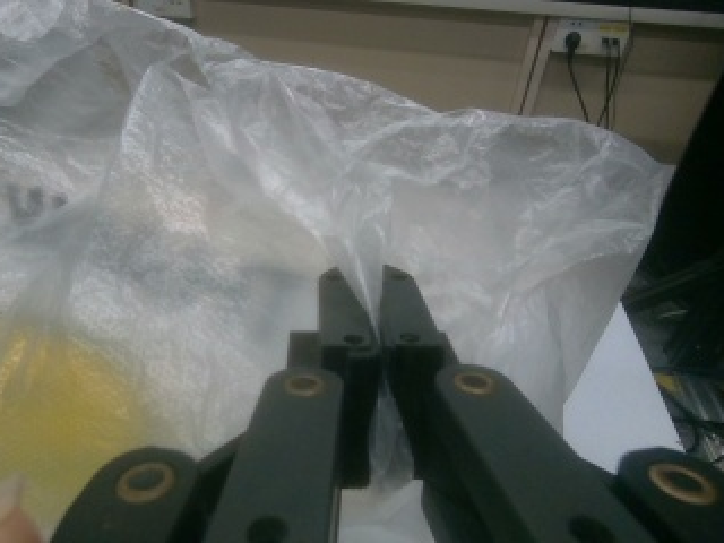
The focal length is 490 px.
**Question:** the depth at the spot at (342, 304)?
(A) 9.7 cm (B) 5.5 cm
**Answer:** A

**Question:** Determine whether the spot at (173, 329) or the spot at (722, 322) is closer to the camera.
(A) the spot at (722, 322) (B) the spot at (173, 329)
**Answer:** B

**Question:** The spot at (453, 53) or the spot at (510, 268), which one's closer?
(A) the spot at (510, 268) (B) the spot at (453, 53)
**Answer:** A

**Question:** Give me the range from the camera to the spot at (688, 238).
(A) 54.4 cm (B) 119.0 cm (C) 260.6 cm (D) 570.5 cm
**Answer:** B

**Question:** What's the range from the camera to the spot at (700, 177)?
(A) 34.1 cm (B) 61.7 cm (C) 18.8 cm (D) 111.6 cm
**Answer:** D

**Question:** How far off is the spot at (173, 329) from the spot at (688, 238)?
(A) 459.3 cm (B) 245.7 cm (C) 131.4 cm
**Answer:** C

